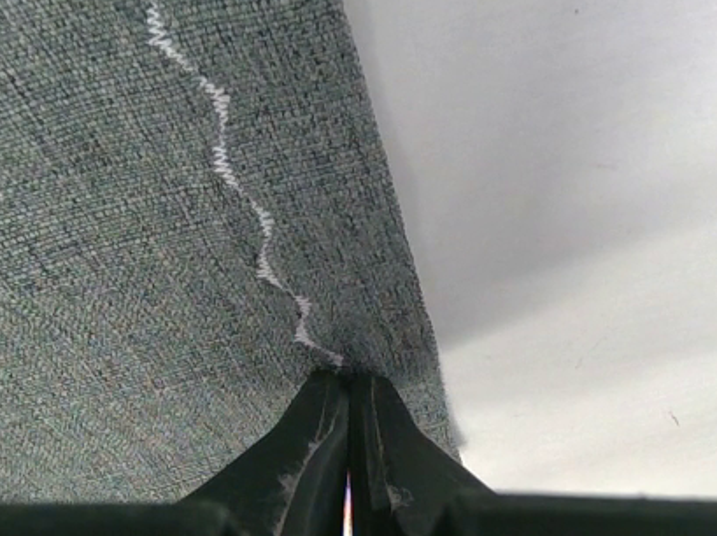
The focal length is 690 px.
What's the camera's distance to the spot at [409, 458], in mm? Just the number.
92
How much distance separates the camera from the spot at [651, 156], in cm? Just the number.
11.6
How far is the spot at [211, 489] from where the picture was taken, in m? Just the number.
0.081
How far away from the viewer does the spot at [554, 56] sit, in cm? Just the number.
10.1
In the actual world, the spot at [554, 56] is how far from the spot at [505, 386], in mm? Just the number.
77
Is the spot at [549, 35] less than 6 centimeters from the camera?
No
